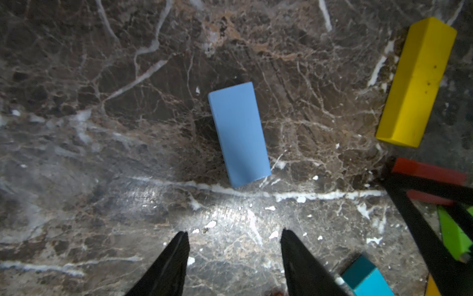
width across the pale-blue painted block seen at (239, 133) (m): 0.03
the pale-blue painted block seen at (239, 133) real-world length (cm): 6
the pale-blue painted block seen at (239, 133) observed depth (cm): 11
